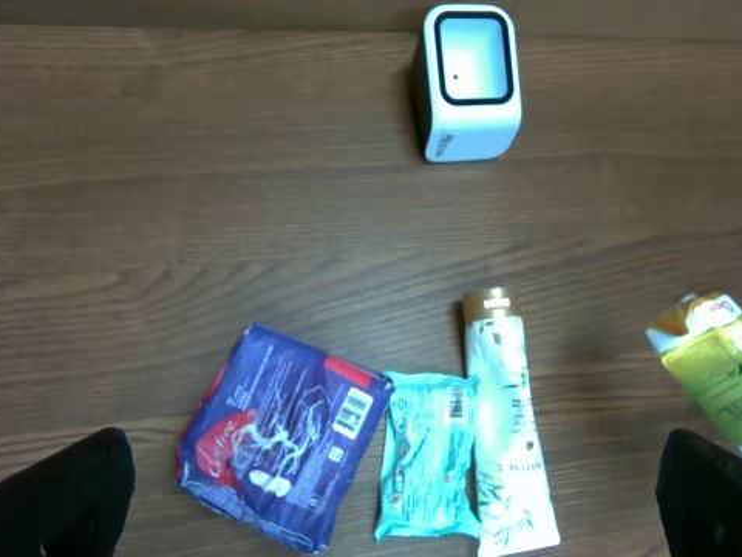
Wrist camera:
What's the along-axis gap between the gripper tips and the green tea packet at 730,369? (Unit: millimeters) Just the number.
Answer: 190
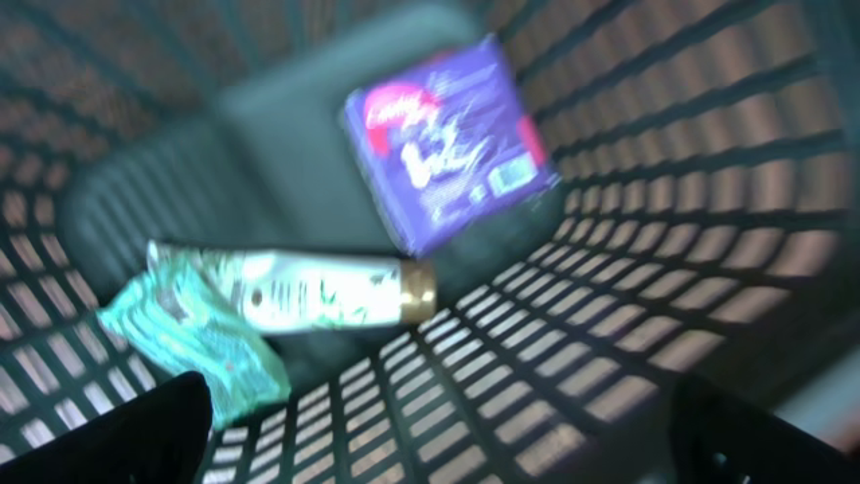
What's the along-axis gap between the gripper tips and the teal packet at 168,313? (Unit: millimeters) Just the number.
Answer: 165
